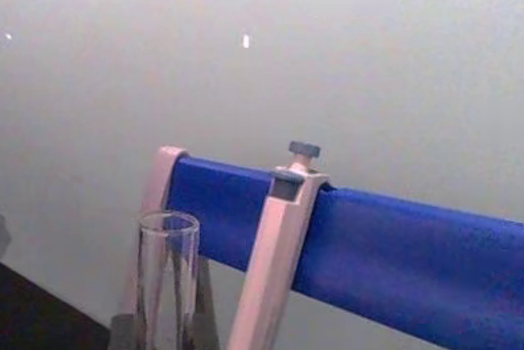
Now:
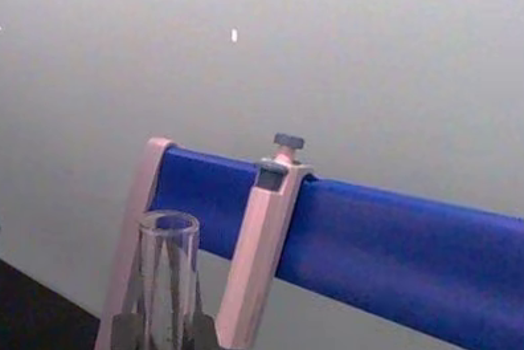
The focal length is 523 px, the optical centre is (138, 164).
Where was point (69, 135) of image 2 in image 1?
[79, 144]
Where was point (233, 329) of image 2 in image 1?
[249, 342]
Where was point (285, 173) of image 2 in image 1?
[300, 182]
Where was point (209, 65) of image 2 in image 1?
[220, 72]
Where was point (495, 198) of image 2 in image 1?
[519, 206]
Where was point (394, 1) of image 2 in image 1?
[410, 5]
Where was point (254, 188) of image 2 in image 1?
[269, 198]
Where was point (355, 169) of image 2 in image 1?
[371, 177]
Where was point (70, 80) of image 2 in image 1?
[80, 88]
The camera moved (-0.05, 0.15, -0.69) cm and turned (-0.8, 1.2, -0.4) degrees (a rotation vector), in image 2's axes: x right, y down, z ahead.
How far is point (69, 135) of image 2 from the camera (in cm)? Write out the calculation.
Match in image 1: (79, 144)
Lens distortion: small
Corrected for the turn = (79, 144) rotated by (0.8, -1.2, 0.4) degrees = (68, 136)
Shift in x = 68 − 69 = -1 px, too small to triangulate
Estimated depth ≈ 69.2 cm
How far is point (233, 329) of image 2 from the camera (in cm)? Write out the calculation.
Match in image 1: (249, 342)
Lens distortion: small
Corrected for the turn = (249, 342) rotated by (0.8, -1.2, 0.4) degrees = (236, 334)
Shift in y = 334 − 329 = 5 px, too small to triangulate
Estimated depth ≈ 31.5 cm
